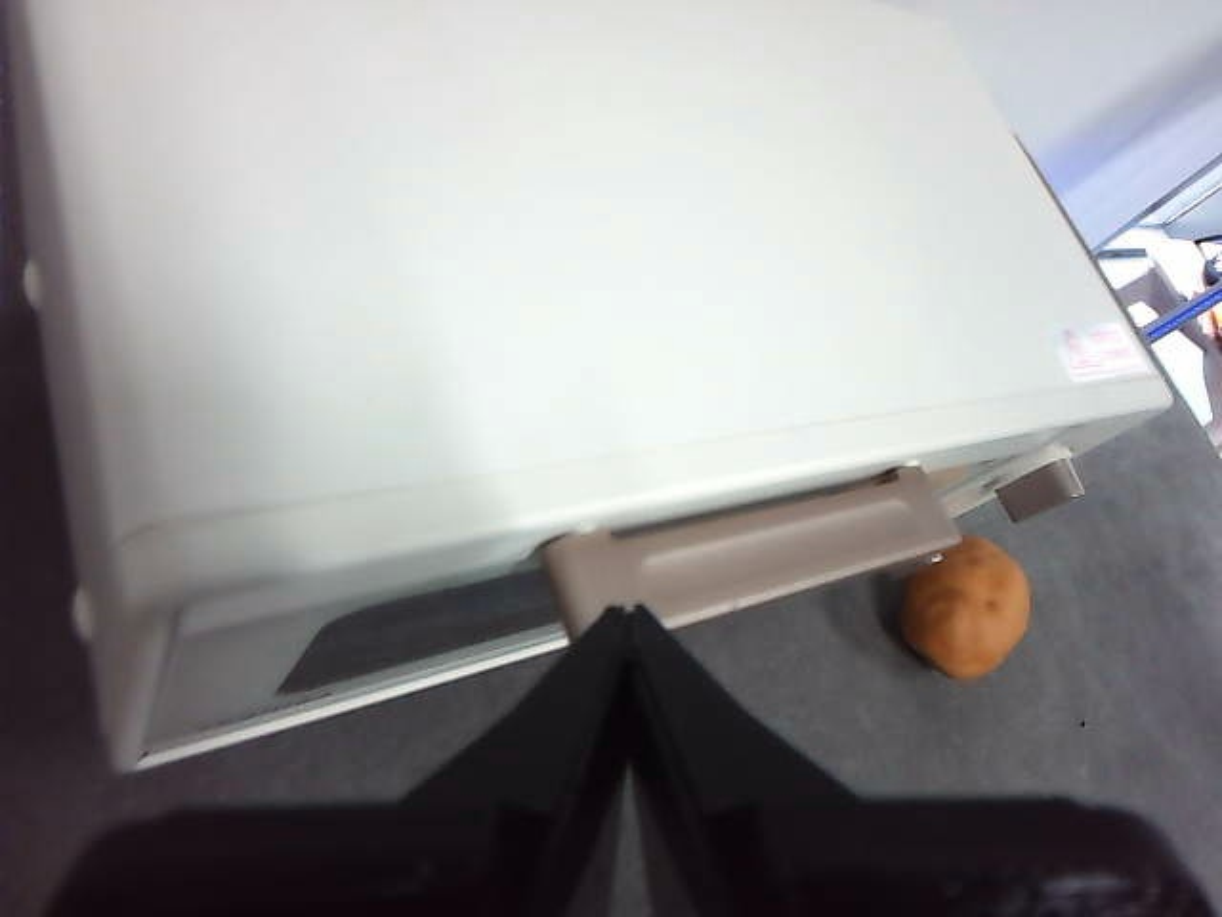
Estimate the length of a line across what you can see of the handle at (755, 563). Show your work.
Real size ≈ 2.5 cm
Endpoints: (744, 508), (763, 602)
Size in pixels = √((763 − 744)² + (602 − 508)²) = 96 px
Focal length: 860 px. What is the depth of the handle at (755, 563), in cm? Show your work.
Depth = focal length × real size / size in pixels = 860 × 2.5 / 96 = 22.4 cm
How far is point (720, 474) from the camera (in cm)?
20.8
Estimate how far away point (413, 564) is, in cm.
17.7
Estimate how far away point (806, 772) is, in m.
0.08
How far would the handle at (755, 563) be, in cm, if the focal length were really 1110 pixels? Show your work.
Depth = focal length × real size / size in pixels = 1110 × 2.5 / 96 = 28.9 cm
